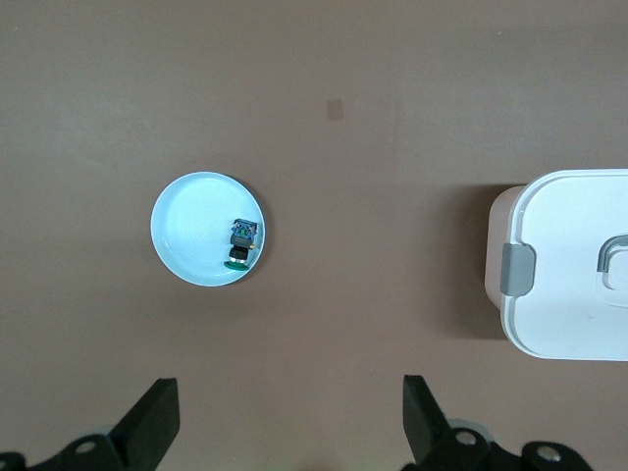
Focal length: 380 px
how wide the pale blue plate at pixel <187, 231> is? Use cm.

approximately 18.5 centimeters

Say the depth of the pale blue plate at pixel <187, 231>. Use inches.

approximately 24.3 inches

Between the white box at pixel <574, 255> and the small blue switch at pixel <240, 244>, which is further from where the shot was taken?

the small blue switch

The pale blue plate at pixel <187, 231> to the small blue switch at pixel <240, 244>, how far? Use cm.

approximately 9.8 centimeters

